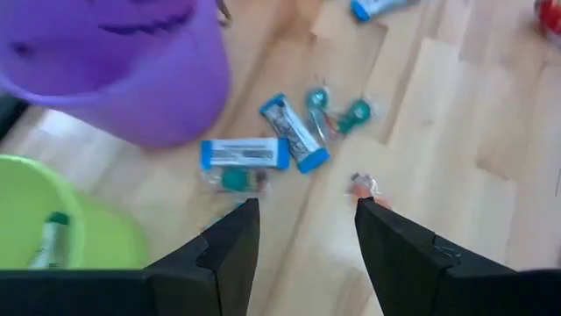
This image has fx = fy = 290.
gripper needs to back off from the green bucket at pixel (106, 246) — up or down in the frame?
Up.

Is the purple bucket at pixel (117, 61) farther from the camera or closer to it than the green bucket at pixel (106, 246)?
Farther.

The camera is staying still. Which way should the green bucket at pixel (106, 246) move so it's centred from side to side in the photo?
Right.

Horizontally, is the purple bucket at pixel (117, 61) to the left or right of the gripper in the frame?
Left.

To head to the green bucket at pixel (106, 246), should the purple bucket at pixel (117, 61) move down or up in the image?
Down.

